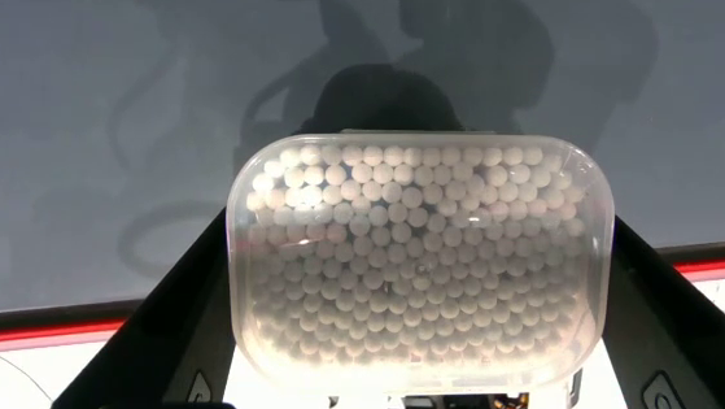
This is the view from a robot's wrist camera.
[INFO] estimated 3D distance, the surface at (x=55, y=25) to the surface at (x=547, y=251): 20 centimeters
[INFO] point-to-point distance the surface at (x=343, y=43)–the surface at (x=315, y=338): 12 centimeters
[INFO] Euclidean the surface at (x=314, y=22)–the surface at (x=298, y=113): 4 centimeters
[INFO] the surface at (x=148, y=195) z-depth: 18 centimeters
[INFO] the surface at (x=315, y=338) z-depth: 10 centimeters
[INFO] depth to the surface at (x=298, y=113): 18 centimeters
